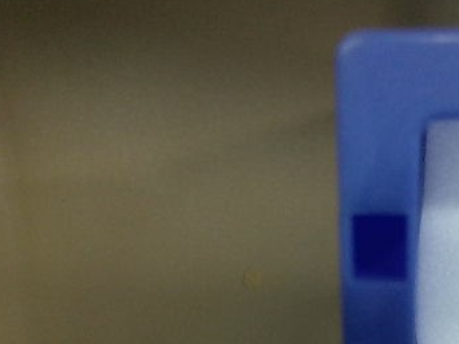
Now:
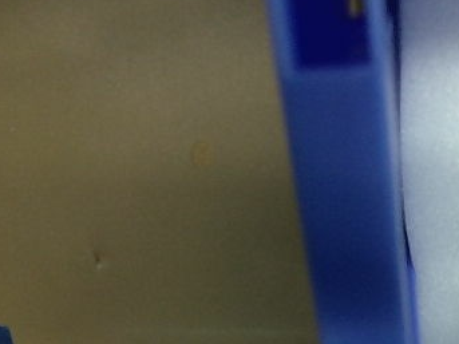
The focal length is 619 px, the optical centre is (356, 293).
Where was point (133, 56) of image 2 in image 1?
[200, 194]
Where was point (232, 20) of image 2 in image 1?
[289, 170]
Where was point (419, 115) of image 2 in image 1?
[449, 265]
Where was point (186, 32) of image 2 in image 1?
[248, 177]
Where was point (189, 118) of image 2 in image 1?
[244, 246]
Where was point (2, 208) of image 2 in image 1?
[69, 313]
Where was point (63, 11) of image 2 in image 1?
[144, 155]
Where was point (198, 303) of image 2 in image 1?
out of view
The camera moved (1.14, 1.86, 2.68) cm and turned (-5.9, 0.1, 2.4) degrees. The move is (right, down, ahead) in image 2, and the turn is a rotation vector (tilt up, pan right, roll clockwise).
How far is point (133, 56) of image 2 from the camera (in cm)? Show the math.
Same point in image 1: (200, 194)
Lens distortion: small
Corrected for the turn = (200, 194) rotated by (5.9, -0.1, -2.4) degrees = (190, 134)
Shift in y = 134 − 56 = 78 px
Pixels from centre = 134 − 293 = -159 px
Depth = (focal length × move down − pixels from centre × move ahead) / shift = (619 × 1.86 − (-159) × 2.68) / 78 = (1151.34 − (-426.12)) / 78 = 1577.46 / 78 = 20.2 cm
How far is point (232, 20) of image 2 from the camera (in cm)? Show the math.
Same point in image 1: (289, 170)
Lens distortion: small
Corrected for the turn = (289, 170) rotated by (5.9, -0.1, -2.4) degrees = (280, 105)
Shift in y = 105 − 20 = 85 px
Pixels from centre = 105 − 293 = -188 px
Depth = (focal length × move down − pixels from centre × move ahead) / shift = (619 × 1.86 − (-188) × 2.68) / 85 = (1151.34 − (-503.84)) / 85 = 1655.18 / 85 = 19.5 cm
